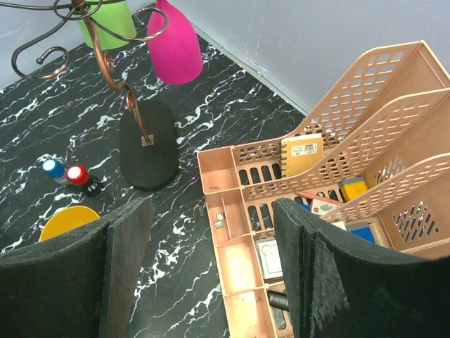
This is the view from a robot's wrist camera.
Q: Could you tell me how far to the left or right the rack at (382,121) is from the fingers (centimeters)?
A: 21.8 centimeters right
Q: Depth to the rack at (382,121), please. [centimeters]
A: 36.2 centimeters
